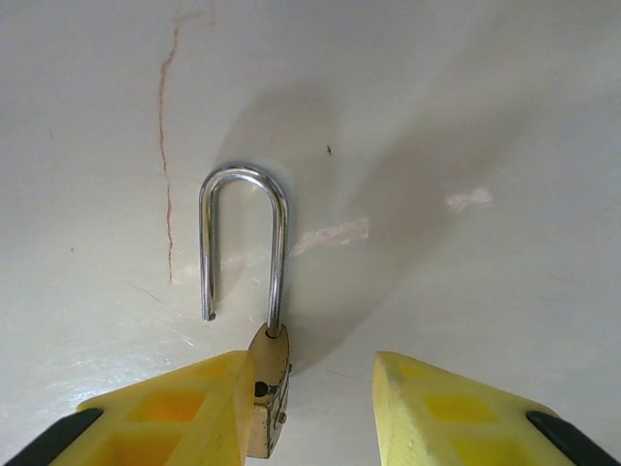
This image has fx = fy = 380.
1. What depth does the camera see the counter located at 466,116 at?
Around 8.7 centimetres.
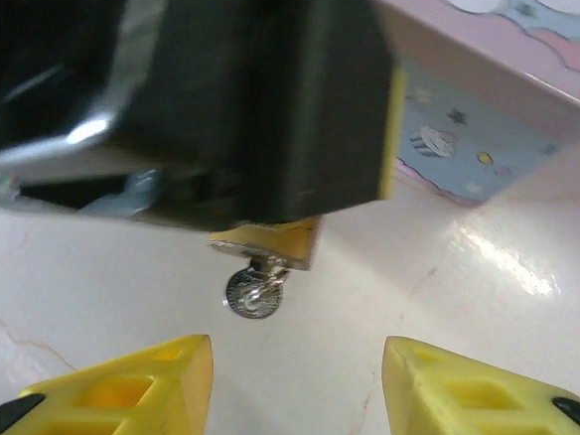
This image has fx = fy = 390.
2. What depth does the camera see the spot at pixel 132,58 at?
Around 3.9 centimetres.
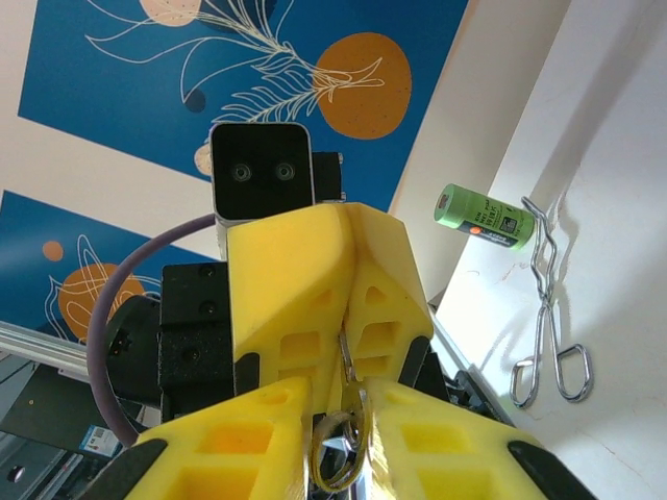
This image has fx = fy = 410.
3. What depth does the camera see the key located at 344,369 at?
Around 10.2 centimetres.
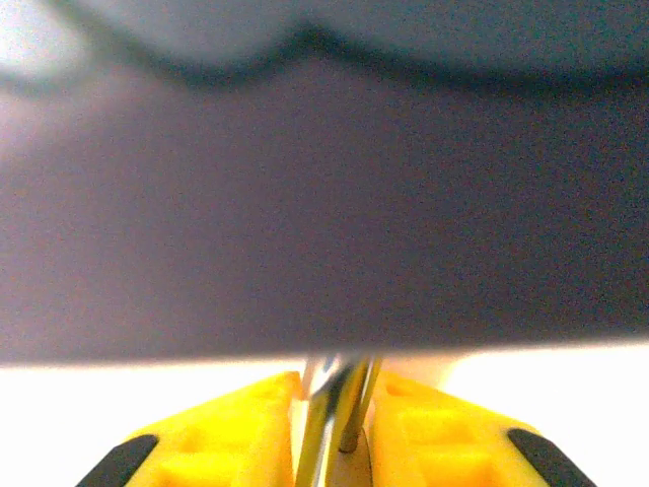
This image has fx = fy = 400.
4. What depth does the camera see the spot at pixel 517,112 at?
Around 8.0 centimetres.
